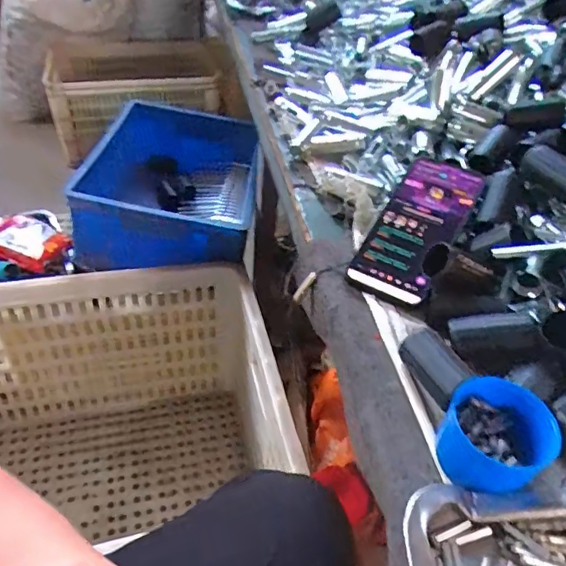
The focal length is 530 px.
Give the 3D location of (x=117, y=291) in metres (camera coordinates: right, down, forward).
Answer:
(-0.276, 0.014, 0.892)

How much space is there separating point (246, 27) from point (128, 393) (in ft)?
2.523

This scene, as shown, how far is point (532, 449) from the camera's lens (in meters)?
0.340

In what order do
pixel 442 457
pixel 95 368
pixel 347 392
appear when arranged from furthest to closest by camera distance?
pixel 95 368 → pixel 347 392 → pixel 442 457

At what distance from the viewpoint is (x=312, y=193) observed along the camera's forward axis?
61.8 centimetres

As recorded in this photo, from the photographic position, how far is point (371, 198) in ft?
1.907

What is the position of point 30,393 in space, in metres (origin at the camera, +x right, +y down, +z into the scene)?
(-0.474, 0.207, 1.001)

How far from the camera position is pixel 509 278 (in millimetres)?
487

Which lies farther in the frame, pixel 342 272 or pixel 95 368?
pixel 95 368

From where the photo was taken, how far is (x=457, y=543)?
1.047ft

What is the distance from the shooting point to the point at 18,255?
893 millimetres

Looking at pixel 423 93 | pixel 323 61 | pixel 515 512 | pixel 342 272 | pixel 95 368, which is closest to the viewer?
pixel 515 512

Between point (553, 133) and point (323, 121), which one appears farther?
point (323, 121)

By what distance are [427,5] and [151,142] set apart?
0.560 metres

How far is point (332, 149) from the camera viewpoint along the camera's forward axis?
0.660 meters

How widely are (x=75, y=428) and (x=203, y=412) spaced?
0.252 metres

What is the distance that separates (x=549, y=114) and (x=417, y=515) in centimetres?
47.3

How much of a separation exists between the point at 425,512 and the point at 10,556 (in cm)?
21.5

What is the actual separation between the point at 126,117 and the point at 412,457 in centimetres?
87.5

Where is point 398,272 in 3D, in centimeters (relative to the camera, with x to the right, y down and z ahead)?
(10.7, -1.0, 49.5)

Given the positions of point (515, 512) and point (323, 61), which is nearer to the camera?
point (515, 512)

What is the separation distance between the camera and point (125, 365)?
102.6 centimetres

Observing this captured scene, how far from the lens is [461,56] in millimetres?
742
